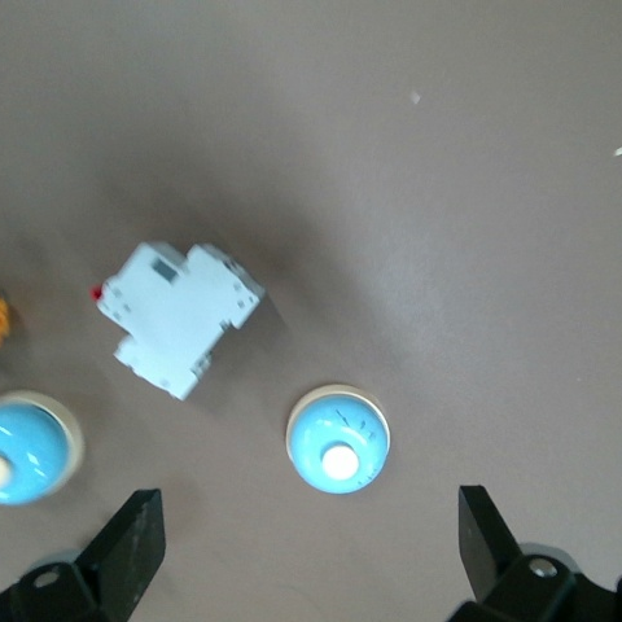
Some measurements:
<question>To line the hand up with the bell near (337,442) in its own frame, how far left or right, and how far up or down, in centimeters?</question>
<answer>It's 0.8 centimeters right and 2.7 centimeters down.</answer>
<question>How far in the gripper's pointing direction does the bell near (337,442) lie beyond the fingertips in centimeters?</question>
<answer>Around 11.5 centimeters to go.</answer>
